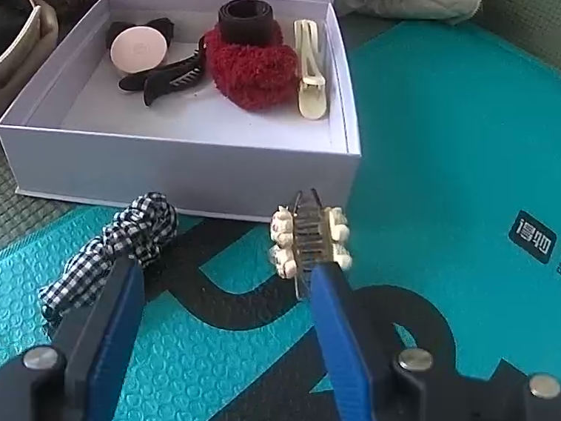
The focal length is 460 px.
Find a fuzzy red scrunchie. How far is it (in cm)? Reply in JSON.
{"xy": [259, 78], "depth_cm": 34.1}
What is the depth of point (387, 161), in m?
0.335
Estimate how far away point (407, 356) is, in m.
0.073
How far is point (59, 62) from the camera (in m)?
0.345
